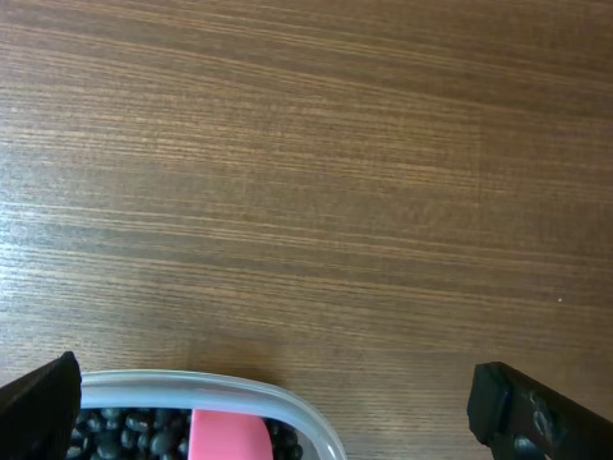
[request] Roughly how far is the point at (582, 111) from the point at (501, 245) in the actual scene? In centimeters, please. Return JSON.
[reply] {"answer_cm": 10}
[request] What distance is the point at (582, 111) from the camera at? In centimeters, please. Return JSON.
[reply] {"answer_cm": 27}
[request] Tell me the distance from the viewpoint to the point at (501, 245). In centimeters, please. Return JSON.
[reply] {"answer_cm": 26}
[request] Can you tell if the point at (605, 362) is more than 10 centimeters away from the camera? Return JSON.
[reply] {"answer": true}
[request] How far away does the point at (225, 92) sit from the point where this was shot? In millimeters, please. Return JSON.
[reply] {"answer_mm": 246}
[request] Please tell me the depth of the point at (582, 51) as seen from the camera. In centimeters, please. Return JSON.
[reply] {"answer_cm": 28}
